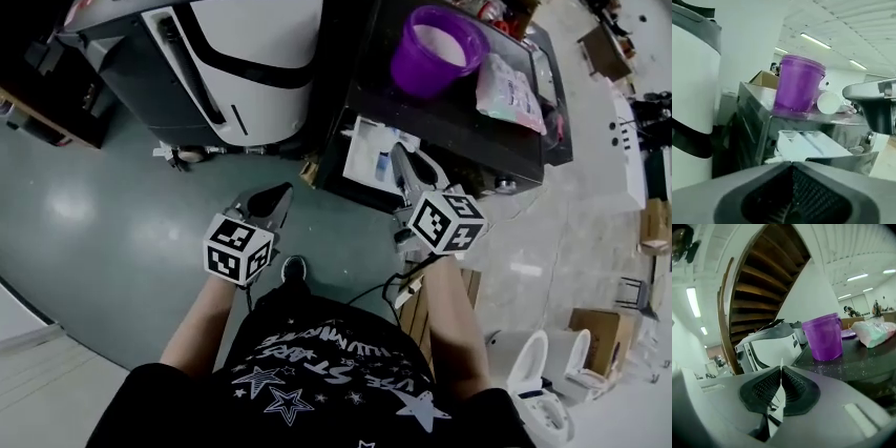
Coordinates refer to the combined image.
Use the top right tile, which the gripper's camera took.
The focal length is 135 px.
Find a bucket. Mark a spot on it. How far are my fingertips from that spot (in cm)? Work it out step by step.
Where the fingertips would meet: at (797, 155), depth ≈ 11.0 cm
Bucket: at (798, 84), depth ≈ 42.8 cm
Forward = object depth - fingertip depth = 42.8 - 11.0 = 31.8 cm
Right of the fingertips ≈ 2.6 cm
Down from the fingertips ≈ -8.3 cm
Total distance = √(forward² + right² + down²) = √(31.8² + 2.6² + (-8.3)²) = 33.0 cm
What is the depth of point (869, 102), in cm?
22.1
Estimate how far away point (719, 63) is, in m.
0.44
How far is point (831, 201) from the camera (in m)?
0.07
